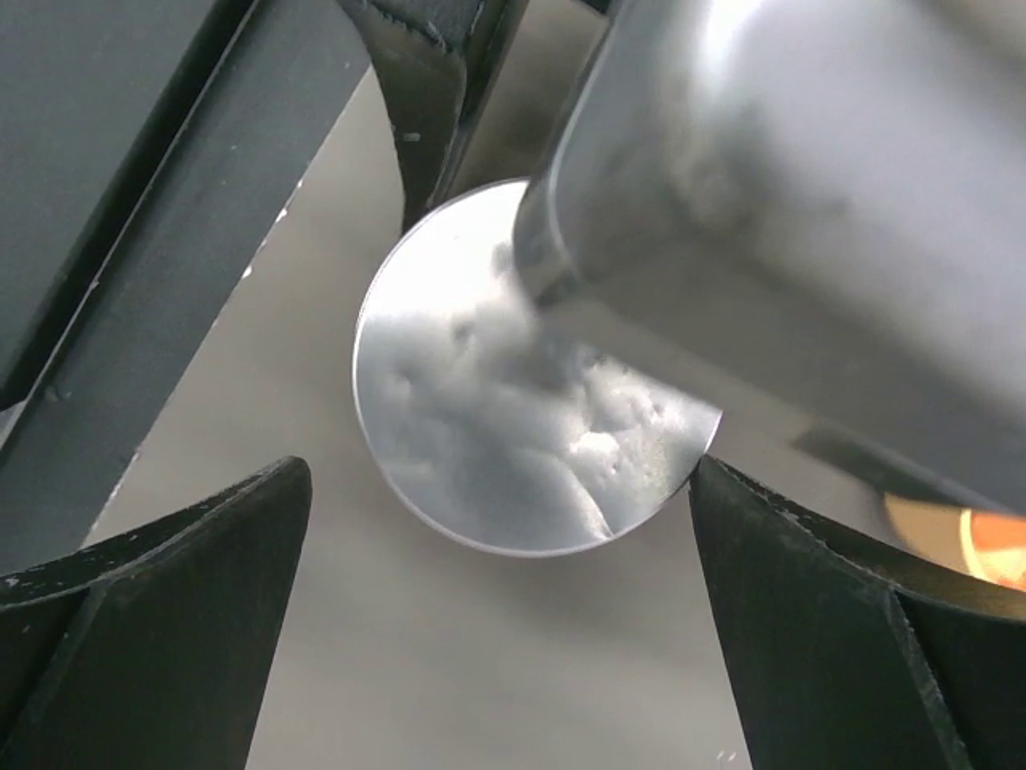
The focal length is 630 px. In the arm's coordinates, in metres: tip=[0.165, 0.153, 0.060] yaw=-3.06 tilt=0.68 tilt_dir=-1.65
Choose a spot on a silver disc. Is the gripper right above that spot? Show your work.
Silver disc: at (518, 440)
Where the gripper would land: (497, 475)
Gap right in the picture ≈ 0.003 m
Gap up in the picture ≈ 0.013 m
Picture right, in the arm's axes = (cos(yaw), sin(yaw)) = (cos(-3.06), sin(-3.06)) = (-0.997, -0.082)
Picture up, in the arm's axes = (-sin(yaw), cos(yaw)) = (0.082, -0.997)
Move = gap right × picture right + gap up × picture up = 0.003 × (-0.997, -0.082) + 0.013 × (0.082, -0.997) = (-0.002, -0.013) m
New position = tip + move = (0.165, 0.153) + (-0.002, -0.013) = (0.163, 0.140) m
Distance to move = √((-0.002)² + (-0.013)²) = 0.013 m
Lined up (within 0.02 m)? 0.013 < 0.02, so yes
